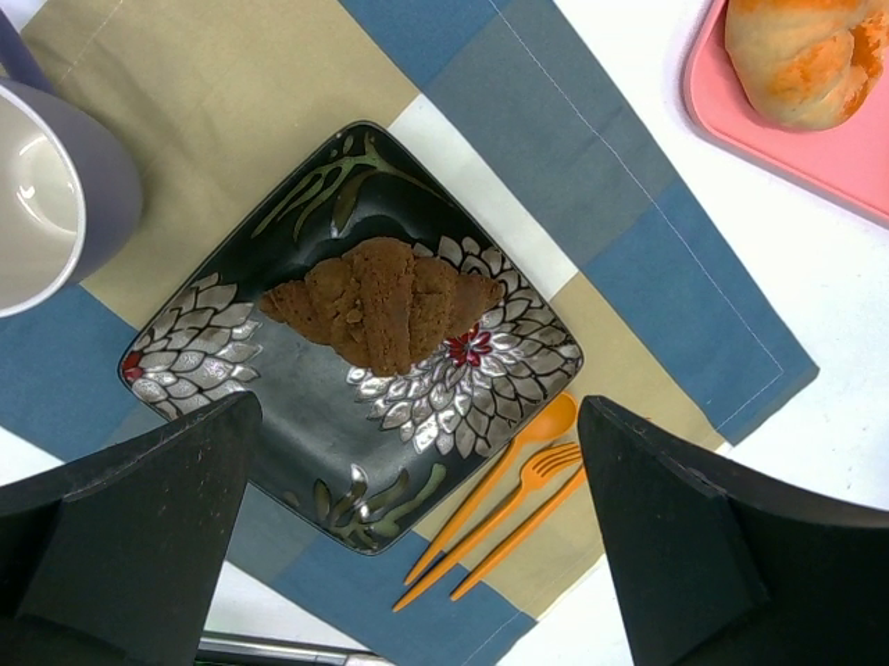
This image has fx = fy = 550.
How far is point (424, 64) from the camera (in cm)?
27.4
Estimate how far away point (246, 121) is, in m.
0.268
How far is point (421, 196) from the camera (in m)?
0.281
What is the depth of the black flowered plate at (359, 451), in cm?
31.3
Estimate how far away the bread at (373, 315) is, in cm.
28.1
